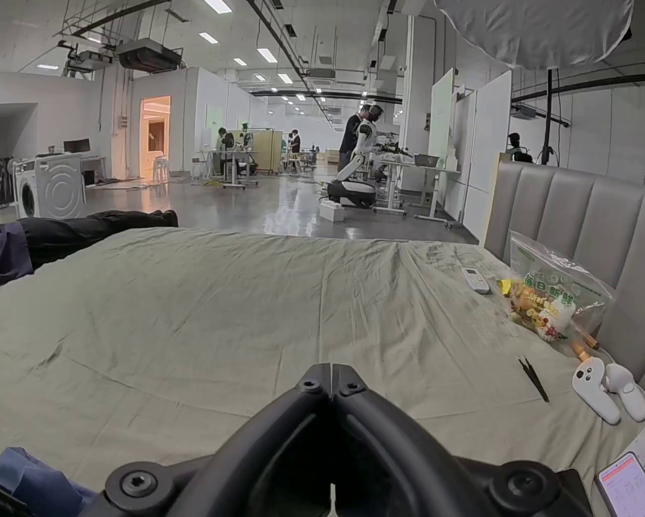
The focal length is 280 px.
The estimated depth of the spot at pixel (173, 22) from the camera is 466.1 centimetres.
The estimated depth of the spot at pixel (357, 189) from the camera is 393.1 centimetres.
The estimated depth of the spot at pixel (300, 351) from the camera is 44.5 centimetres.
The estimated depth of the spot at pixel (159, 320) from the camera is 47.6 centimetres.
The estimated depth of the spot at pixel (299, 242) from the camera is 95.2 centimetres.
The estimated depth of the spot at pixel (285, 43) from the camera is 610.7 centimetres.
